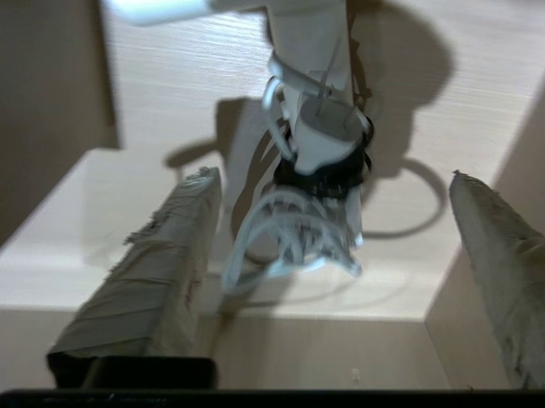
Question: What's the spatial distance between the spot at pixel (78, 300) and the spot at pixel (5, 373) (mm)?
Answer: 68 millimeters

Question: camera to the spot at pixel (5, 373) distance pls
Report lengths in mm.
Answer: 291 millimeters

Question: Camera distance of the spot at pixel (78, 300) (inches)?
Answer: 13.2 inches

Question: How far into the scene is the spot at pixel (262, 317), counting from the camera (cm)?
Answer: 35.0 centimeters

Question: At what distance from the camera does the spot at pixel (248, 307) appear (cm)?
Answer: 34.4 centimeters

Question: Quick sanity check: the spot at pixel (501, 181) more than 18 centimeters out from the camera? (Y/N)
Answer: Y

